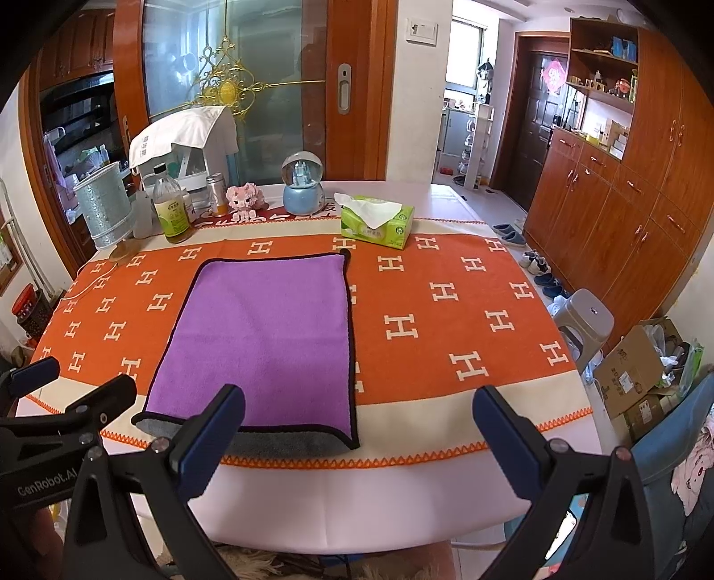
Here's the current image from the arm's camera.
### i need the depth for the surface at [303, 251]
~52.2 cm

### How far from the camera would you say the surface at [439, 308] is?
~42.9 cm

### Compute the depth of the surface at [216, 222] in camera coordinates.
~61.2 cm

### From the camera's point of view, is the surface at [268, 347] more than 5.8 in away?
yes

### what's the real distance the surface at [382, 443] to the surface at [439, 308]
~23.6 cm

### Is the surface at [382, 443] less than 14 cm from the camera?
no

